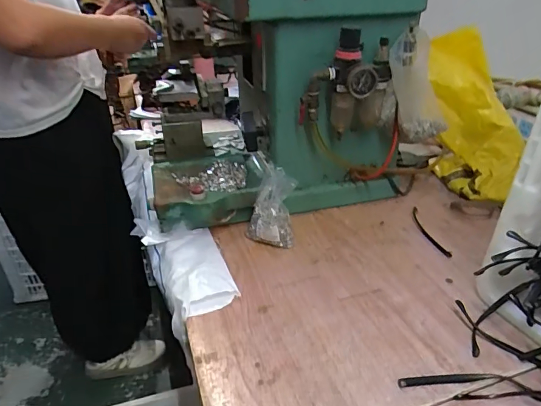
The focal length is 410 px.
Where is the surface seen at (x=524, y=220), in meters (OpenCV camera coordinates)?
(0.283, 0.020, 0.462)

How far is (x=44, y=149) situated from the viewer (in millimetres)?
905

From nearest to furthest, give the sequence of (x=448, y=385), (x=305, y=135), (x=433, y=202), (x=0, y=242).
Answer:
1. (x=448, y=385)
2. (x=305, y=135)
3. (x=433, y=202)
4. (x=0, y=242)

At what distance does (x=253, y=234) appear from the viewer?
64.0 centimetres

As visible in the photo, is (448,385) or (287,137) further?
(287,137)

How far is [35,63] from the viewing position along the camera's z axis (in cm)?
80.8

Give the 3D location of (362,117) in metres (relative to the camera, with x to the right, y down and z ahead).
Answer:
(0.143, -0.133, 0.645)

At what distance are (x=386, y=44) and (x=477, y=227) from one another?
0.324 m

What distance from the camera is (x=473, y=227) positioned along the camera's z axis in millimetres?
673

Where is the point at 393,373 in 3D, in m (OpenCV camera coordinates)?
(0.129, 0.179, 0.436)

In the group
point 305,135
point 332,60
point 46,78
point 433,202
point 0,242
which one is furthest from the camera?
point 0,242

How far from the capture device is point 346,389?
418 millimetres

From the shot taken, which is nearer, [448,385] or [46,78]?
[448,385]

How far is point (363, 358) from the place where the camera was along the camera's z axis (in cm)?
45.1

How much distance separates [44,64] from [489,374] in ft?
2.948

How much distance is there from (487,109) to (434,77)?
112 mm

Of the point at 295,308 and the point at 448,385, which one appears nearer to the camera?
the point at 448,385

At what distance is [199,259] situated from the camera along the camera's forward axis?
0.602 meters

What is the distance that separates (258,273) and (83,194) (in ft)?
2.077

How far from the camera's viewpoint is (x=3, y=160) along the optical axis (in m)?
0.916

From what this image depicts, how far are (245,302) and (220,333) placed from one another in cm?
5.7

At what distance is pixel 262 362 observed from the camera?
0.449 metres

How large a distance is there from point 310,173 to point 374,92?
16.7 centimetres
